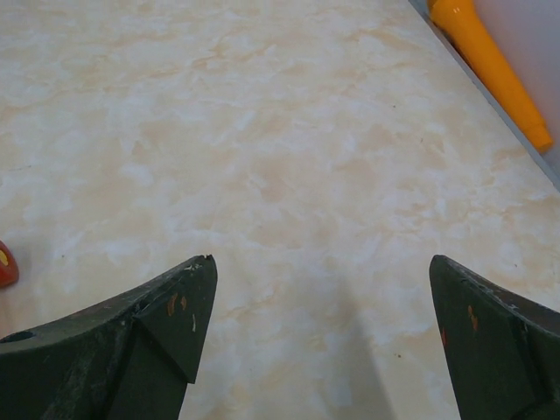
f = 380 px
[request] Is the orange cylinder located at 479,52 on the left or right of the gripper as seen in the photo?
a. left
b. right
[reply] b
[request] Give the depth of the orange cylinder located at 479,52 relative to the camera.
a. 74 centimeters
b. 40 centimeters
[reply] b
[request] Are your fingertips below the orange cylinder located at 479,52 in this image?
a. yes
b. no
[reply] a
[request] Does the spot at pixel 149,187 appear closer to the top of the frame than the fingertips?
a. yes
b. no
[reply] a
